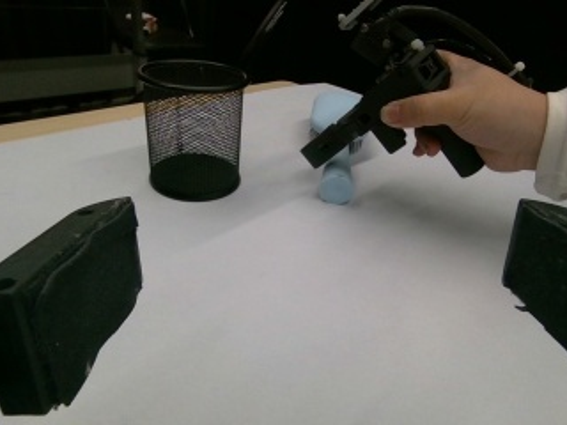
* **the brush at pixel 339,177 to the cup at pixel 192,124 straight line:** 13.5 cm
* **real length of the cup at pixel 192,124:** 12.7 cm
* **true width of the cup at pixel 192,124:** 7.4 cm
